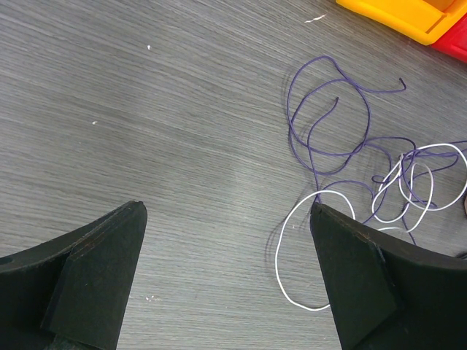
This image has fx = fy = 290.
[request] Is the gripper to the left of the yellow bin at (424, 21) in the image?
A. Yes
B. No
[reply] A. Yes
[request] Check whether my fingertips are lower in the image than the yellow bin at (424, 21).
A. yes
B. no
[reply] A. yes
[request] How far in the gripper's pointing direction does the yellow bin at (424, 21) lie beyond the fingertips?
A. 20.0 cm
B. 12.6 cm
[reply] A. 20.0 cm
